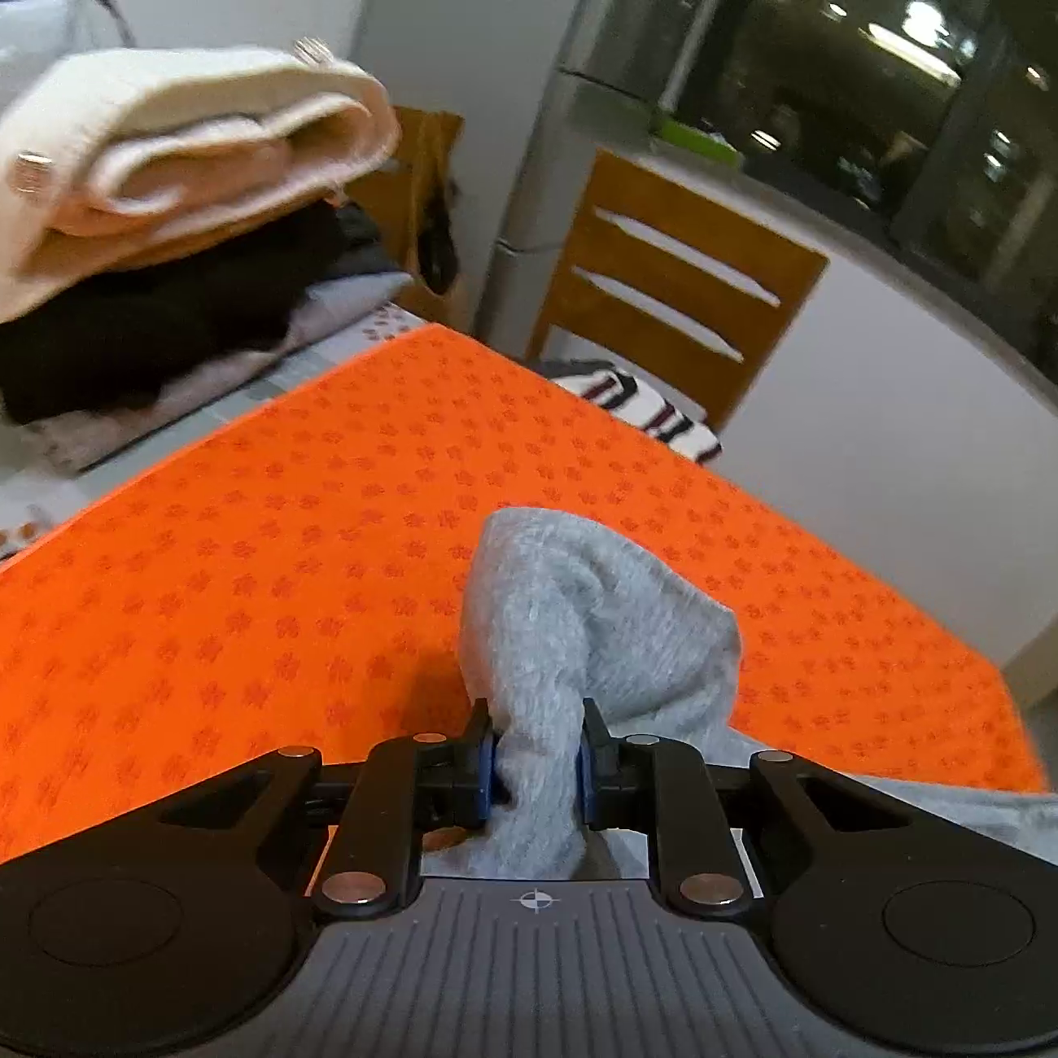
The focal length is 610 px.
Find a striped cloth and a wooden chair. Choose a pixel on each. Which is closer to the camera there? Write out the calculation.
Striped cloth: pixel (650, 408), depth ≈ 77.2 cm
Wooden chair: pixel (675, 286), depth ≈ 91.2 cm
Comparison: 77.2 < 91.2
Closer to the camera: striped cloth
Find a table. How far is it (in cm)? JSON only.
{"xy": [162, 587], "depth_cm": 22.8}
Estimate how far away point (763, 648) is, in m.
0.315
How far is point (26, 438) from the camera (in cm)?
24.8
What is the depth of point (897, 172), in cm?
113.3
